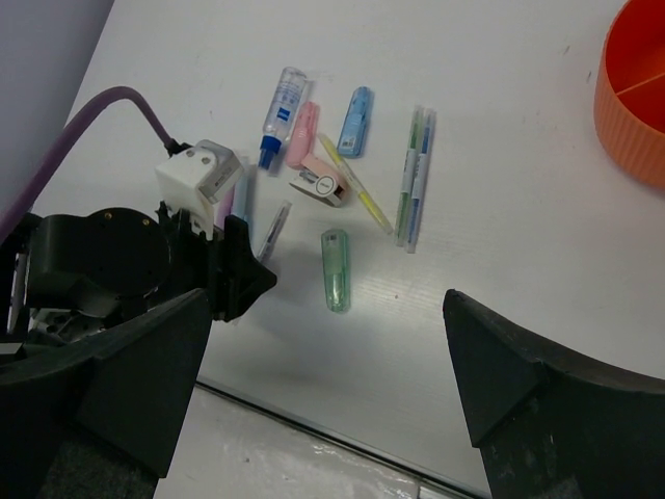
Along the camera's viewing axis, point x=8, y=117 is 27.9 inches out.
Point x=560, y=292 appears at a camera distance of 13.0 inches.
From the viewpoint of this photo, point x=208, y=230 is 12.5 inches away.
Relative to the camera, point x=488, y=235 sits at a depth of 14.4 inches.
Point x=125, y=298 sits 9.1 inches from the camera.
The 3D distance between point x=8, y=117 and point x=523, y=294 comes to 34.1 inches.
The picture puts point x=523, y=294 at a depth of 13.4 inches.
In the real scene, point x=208, y=230 and point x=560, y=292 are separated by 11.3 inches, point to point.
